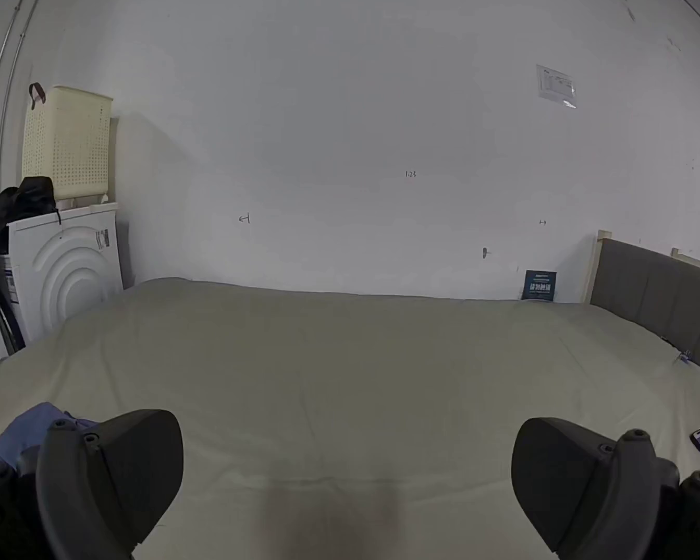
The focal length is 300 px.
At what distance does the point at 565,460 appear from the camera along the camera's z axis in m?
0.056

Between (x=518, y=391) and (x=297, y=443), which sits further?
(x=518, y=391)

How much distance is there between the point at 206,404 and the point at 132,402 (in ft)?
0.497

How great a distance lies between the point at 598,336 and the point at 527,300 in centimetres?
39.1

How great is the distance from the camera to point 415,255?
1.135 m

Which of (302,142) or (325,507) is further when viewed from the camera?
(302,142)

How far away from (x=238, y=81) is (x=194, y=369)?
105.9cm

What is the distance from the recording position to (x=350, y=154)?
3.395ft

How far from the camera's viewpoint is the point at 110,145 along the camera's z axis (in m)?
1.007

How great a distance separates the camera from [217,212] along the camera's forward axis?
1.104 meters

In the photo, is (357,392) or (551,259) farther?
(551,259)

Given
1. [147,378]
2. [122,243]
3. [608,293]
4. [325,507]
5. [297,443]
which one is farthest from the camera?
[122,243]

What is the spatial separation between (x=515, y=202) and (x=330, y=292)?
841mm

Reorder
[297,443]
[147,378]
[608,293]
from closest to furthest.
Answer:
[297,443] → [147,378] → [608,293]

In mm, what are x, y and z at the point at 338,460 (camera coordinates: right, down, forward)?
(-16, 258, 373)

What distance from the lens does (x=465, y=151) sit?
40.09 inches

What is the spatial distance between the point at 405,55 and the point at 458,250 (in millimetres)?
808

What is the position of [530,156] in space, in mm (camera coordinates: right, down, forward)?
(747, -510, 1009)

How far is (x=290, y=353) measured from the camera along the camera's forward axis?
0.659 metres

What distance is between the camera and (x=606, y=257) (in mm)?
971

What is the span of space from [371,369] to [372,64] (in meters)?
1.060

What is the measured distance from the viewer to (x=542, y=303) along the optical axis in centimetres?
108.2

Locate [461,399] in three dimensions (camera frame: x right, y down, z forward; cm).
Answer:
(21.3, 22.9, 51.3)
